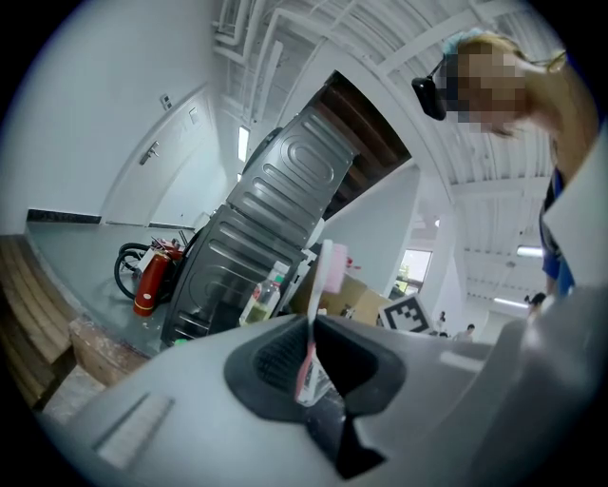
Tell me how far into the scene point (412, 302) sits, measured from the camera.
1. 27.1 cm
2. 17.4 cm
2

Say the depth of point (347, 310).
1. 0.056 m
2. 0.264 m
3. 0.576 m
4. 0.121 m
3

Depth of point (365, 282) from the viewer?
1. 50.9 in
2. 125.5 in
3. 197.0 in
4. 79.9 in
1

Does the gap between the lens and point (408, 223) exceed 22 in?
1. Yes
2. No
1

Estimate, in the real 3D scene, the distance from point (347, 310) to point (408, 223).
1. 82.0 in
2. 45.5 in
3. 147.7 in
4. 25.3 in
2

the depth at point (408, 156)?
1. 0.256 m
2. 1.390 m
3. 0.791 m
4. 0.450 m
2

